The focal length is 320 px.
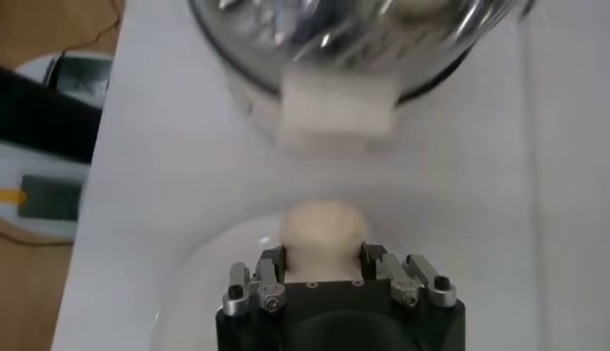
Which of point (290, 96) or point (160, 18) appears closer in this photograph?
point (290, 96)

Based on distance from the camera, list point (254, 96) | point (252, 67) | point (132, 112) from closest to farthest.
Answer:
point (252, 67) → point (254, 96) → point (132, 112)

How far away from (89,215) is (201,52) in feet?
0.855

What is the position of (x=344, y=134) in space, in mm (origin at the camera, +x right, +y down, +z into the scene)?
(28, -36, 240)

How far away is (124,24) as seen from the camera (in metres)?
0.440

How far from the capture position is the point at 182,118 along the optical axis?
422 millimetres

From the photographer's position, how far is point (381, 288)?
6.22 inches

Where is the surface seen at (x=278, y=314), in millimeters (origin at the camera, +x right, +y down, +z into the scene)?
(-13, 60, 142)

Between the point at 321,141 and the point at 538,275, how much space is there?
36.6cm

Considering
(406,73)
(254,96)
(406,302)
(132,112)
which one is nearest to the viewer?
(406,302)

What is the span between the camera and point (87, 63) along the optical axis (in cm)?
96.7

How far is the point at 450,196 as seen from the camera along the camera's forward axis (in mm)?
435

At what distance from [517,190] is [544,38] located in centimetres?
24.6

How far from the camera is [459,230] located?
1.400 ft

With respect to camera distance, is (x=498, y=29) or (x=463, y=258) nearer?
(x=463, y=258)

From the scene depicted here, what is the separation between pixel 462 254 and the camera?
420 mm

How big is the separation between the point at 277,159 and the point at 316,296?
28.7 cm

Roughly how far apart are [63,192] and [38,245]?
30.2 centimetres

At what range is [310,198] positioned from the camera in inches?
16.46

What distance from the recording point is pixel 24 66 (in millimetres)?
948

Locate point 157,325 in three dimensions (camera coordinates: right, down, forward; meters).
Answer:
(-0.177, 0.170, 0.368)

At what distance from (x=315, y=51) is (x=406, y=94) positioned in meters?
0.103
